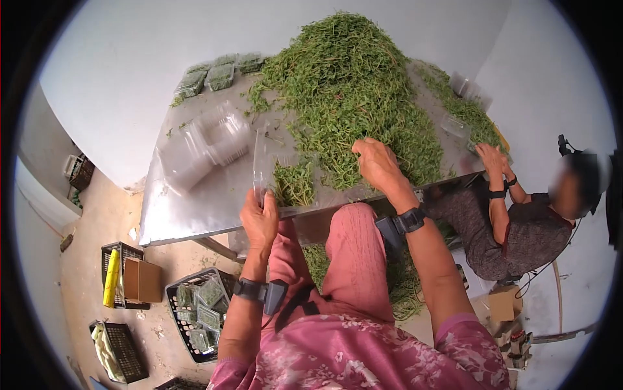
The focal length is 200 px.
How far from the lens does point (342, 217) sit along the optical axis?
1.407 feet

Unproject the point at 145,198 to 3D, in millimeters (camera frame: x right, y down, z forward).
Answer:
(-491, -6, 403)

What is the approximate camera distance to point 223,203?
416mm

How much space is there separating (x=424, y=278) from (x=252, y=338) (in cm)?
33.1

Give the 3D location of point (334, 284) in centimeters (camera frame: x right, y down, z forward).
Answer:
(3.8, 19.7, 44.2)

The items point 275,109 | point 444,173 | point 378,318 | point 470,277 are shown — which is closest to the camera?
point 378,318

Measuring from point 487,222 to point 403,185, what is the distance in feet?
2.15

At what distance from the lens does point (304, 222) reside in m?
1.02

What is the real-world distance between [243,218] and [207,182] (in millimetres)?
185

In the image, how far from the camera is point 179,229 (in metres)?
0.38

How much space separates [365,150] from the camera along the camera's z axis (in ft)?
1.16

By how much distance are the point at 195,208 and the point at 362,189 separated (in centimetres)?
39.8

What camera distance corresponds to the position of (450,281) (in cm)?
24.6

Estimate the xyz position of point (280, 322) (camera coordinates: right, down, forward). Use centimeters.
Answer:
(-8.8, 27.9, 39.2)

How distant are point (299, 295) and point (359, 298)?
0.20m

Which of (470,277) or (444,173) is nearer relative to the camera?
(444,173)

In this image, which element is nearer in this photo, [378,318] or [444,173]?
[378,318]

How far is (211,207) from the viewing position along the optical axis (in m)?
0.41

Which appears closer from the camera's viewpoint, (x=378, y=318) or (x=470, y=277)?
(x=378, y=318)

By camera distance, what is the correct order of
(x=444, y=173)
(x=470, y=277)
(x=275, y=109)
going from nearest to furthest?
(x=444, y=173) < (x=275, y=109) < (x=470, y=277)

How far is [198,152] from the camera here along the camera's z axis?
37.5 cm

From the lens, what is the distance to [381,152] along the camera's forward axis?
34.2cm

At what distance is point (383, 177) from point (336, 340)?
281 mm
